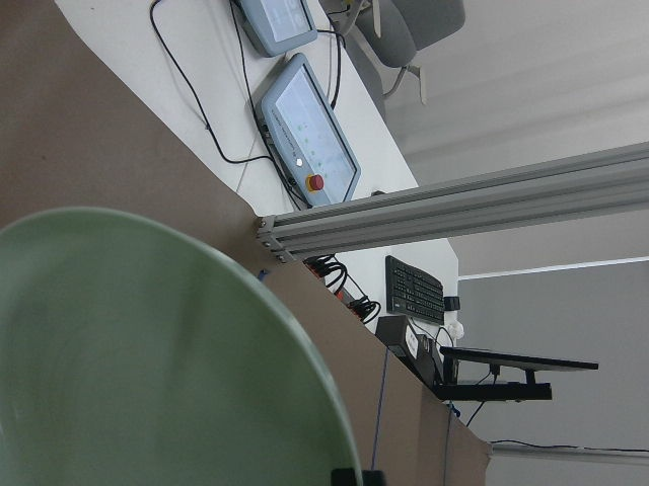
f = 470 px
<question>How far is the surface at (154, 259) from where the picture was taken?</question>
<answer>Looks like 20.3 cm.</answer>
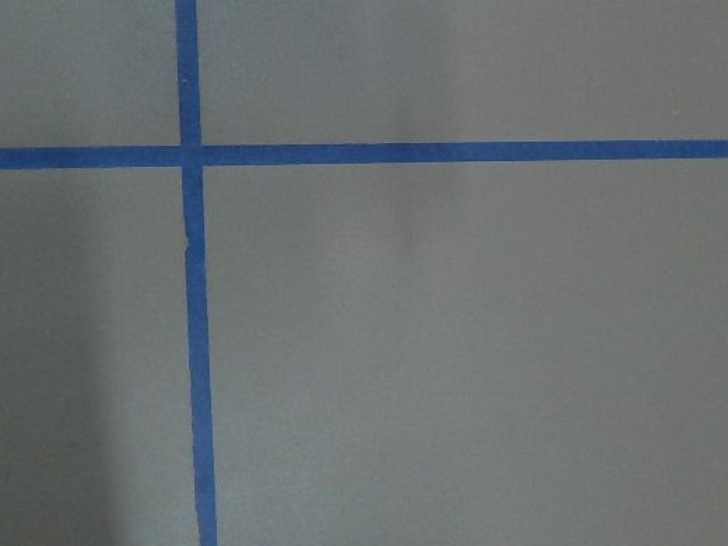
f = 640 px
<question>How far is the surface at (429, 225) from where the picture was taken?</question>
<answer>Looks like 33.5 cm.</answer>
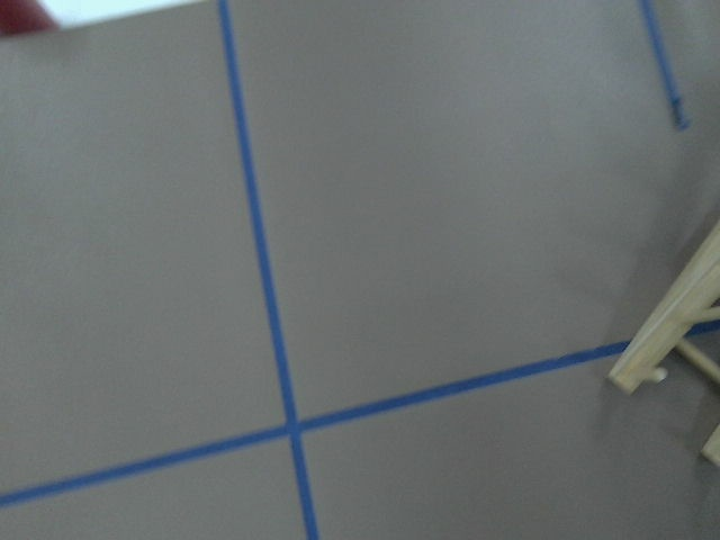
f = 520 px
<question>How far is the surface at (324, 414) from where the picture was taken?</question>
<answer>Looks like 43.4 cm.</answer>
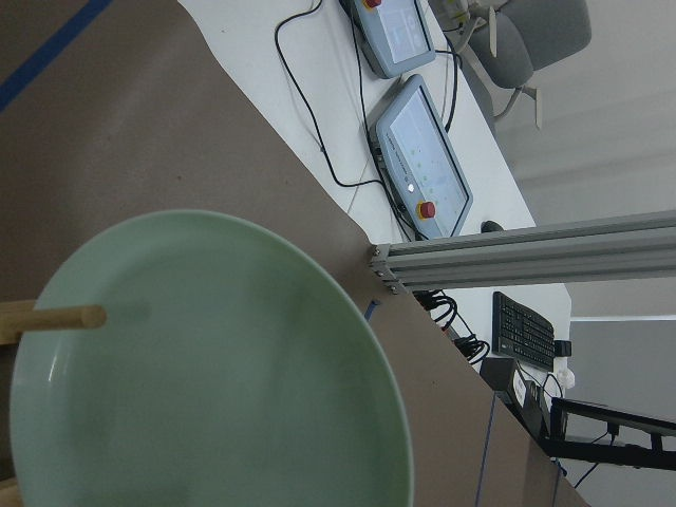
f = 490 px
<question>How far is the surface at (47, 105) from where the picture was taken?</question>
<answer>Looks like 31.7 cm.</answer>
